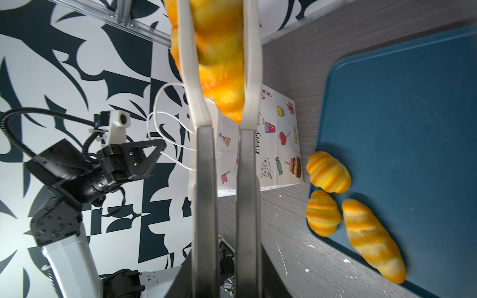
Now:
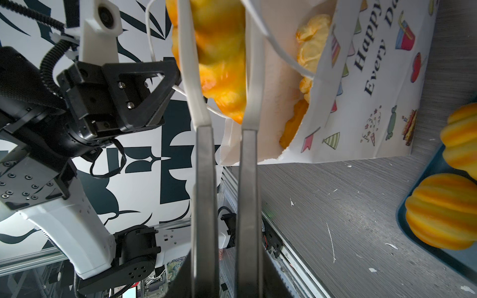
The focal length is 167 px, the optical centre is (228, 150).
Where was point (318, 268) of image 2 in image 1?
hidden
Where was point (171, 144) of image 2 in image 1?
[151, 200]
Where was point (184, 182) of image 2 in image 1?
[163, 236]
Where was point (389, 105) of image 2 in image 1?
[273, 157]
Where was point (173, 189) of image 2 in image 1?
[151, 245]
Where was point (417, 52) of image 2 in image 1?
[280, 132]
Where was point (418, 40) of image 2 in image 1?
[277, 127]
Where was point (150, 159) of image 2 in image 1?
[131, 216]
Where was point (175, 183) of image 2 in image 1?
[154, 238]
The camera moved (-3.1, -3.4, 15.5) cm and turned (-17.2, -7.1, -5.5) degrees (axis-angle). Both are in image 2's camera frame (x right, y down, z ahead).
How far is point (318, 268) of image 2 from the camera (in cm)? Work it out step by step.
In image 1: hidden, so can't triangulate
Depth ~ 39.5 cm
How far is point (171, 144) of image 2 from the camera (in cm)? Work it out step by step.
In image 1: (151, 200)
Lens distortion: small
With the camera's turn undone = (151, 200) rotated by (17.2, 7.1, 5.5) degrees = (175, 141)
Parallax in x = 175 - 171 = 4 px, too small to triangulate
Depth ~ 64.6 cm
